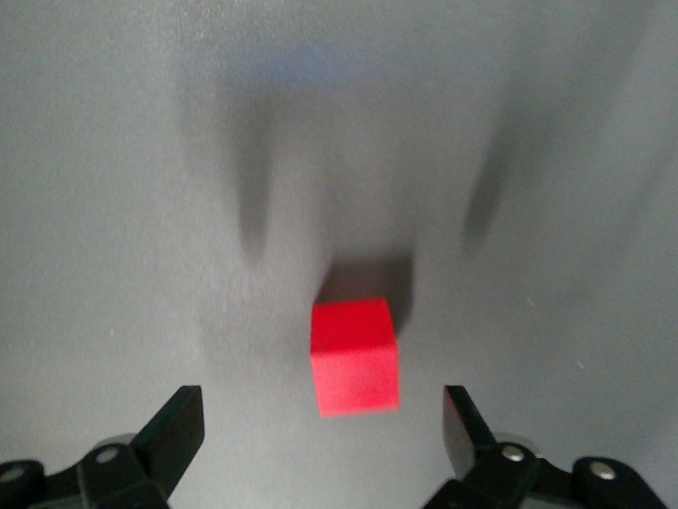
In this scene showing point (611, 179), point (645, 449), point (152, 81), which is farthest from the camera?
point (645, 449)

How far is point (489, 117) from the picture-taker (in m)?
0.153

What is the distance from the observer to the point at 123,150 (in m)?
0.153

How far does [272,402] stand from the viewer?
0.219 metres

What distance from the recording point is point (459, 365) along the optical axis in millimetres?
212

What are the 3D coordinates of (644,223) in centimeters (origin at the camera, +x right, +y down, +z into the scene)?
(13.1, -1.4, 17.6)

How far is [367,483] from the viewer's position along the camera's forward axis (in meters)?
0.255

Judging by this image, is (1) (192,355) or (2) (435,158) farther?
(1) (192,355)

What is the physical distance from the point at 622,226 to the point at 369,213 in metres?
0.111

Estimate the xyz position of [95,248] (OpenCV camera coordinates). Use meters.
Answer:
(-0.104, -0.003, 0.172)

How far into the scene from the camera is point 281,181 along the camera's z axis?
0.162 metres

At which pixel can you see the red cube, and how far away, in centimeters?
[356, 356], 15.9 centimeters

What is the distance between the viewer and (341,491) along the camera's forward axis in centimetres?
25.8

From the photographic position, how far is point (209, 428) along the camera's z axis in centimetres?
22.6

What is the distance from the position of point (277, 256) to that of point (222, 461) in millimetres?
143

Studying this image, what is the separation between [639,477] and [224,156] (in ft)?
0.515

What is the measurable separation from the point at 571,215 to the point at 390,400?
11.0 cm
